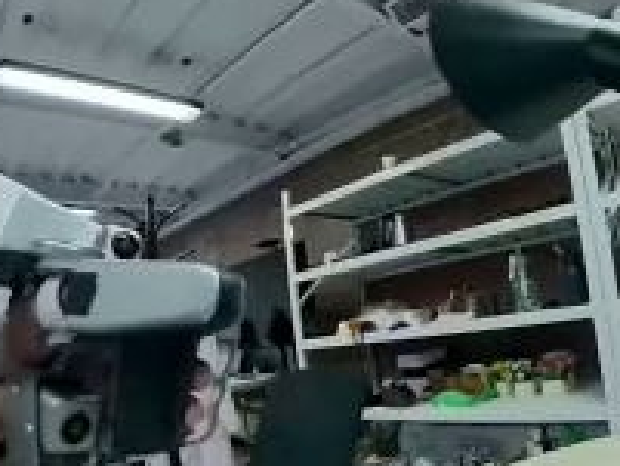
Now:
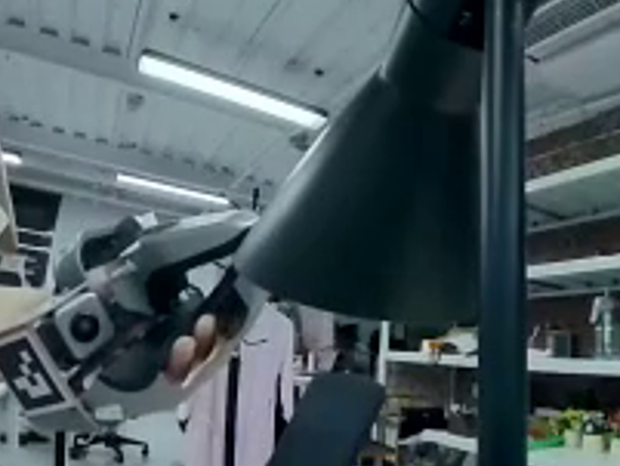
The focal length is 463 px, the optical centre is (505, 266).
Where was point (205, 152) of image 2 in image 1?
[63, 163]
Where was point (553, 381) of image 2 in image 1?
[479, 339]
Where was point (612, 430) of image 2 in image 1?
[541, 374]
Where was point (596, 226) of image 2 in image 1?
[491, 188]
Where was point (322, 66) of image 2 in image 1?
[190, 55]
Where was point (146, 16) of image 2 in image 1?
out of view
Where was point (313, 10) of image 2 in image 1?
out of view
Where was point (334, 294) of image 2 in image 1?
moved
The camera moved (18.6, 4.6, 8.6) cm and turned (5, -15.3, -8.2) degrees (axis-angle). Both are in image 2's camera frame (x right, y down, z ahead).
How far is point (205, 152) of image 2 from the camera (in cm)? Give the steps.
In image 1: (63, 163)
Lens distortion: too large to triangulate
Depth: about 426.4 cm
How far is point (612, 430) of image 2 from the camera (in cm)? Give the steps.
In image 1: (541, 374)
Lens distortion: too large to triangulate
Depth: about 199.0 cm
